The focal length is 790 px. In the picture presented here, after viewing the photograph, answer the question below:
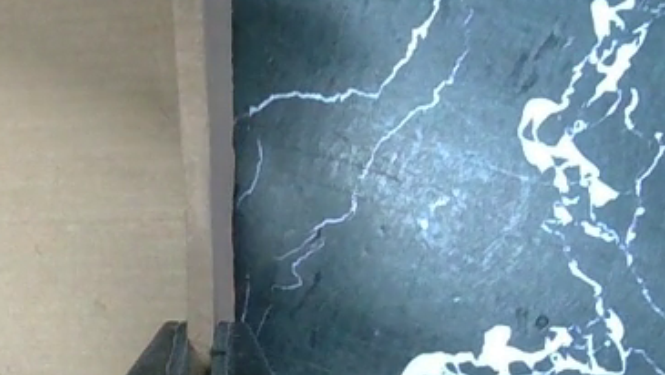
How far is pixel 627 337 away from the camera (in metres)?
0.202

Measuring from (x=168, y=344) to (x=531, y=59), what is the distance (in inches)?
4.85

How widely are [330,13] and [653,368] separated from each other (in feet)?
0.391

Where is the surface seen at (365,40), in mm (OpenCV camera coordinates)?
(7, -36, 204)

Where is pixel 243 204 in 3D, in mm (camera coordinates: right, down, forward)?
(-23, 5, 201)

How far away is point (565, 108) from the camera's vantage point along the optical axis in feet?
0.669

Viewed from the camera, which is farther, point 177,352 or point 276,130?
point 276,130

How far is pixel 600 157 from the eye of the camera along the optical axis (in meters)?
0.203

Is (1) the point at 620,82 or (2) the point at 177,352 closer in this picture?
(2) the point at 177,352

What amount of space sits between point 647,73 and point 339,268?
8.9 cm

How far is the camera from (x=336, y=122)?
0.203m

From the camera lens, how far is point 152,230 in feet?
0.620

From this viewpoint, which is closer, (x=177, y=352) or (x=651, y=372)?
(x=177, y=352)

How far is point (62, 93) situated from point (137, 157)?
0.025 m

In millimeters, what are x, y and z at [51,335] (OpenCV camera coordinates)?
(-70, 37, 189)

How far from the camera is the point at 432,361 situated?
20.1 centimetres

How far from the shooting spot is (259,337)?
20.0 cm

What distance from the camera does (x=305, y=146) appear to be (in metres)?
0.202

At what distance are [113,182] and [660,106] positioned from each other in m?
0.135

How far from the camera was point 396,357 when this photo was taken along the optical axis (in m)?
0.200
